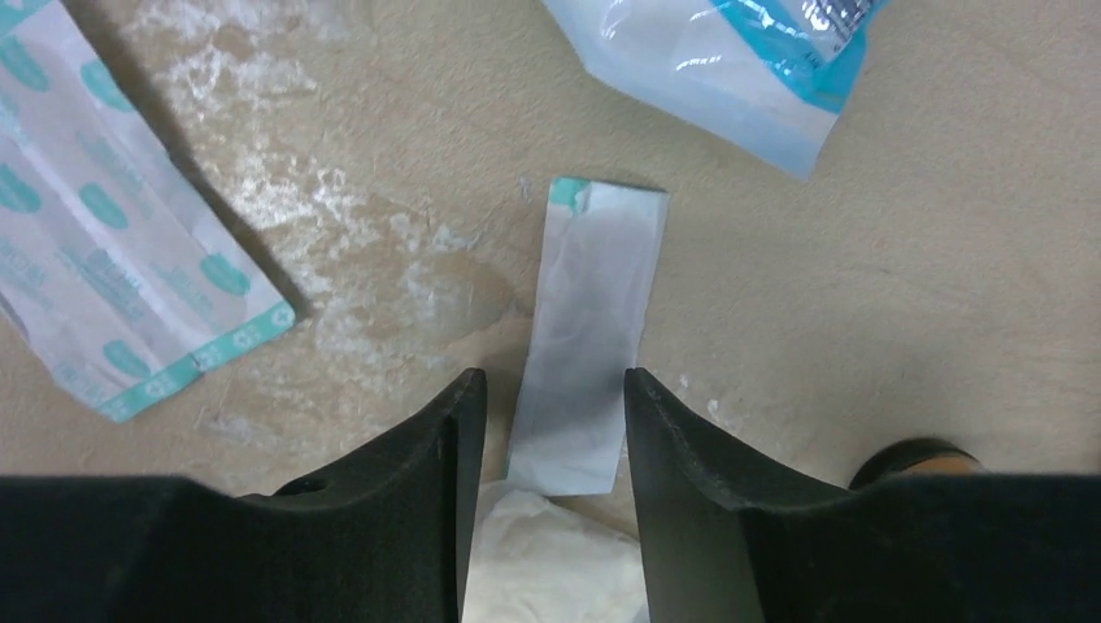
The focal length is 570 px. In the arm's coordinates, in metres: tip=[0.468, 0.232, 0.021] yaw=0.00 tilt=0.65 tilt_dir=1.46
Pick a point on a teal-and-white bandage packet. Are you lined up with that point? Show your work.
Teal-and-white bandage packet: pixel (139, 299)
Spot straight below the gripper: (553, 373)
Gap right in the image ≈ -0.101 m
Gap up in the image ≈ 0.023 m
Image right, in the arm's axes = (cos(yaw), sin(yaw)) = (cos(0.00), sin(0.00)) = (1.000, 0.000)
Image up, in the arm's axes = (-sin(yaw), cos(yaw)) = (0.000, 1.000)
Move = gap right * image right + gap up * image up = -0.101 * (1.000, 0.000) + 0.023 * (0.000, 1.000) = (-0.101, 0.023) m
New position = tip + move = (0.468, 0.232) + (-0.101, 0.023) = (0.367, 0.255) m
Length of the move = sqrt((-0.101)^2 + 0.023^2) = 0.104 m
Lined up (within 0.02 m)? 0.104 >= 0.02, so no
